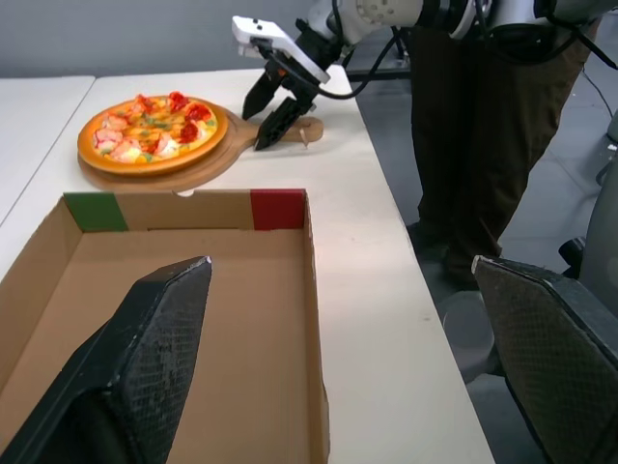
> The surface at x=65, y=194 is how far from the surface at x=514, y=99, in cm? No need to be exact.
75cm
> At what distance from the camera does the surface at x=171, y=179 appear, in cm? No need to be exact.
40cm
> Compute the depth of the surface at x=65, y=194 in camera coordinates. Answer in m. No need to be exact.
0.32m
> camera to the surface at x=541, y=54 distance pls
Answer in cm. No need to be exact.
37cm
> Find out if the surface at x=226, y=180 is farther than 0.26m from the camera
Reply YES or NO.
YES
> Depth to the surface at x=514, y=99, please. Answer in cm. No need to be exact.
72cm
